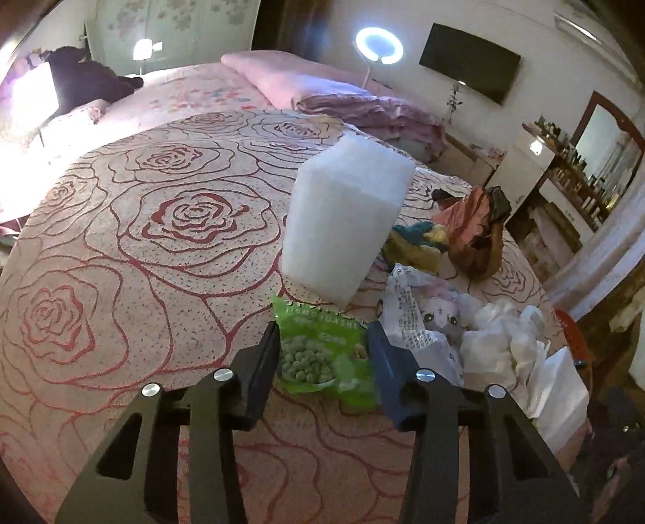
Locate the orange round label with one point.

This photo doesn't show any orange round label.

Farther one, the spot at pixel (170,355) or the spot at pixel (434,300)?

Probably the spot at pixel (434,300).

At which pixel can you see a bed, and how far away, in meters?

(121,250), 0.128 metres

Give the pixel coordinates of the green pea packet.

(323,355)

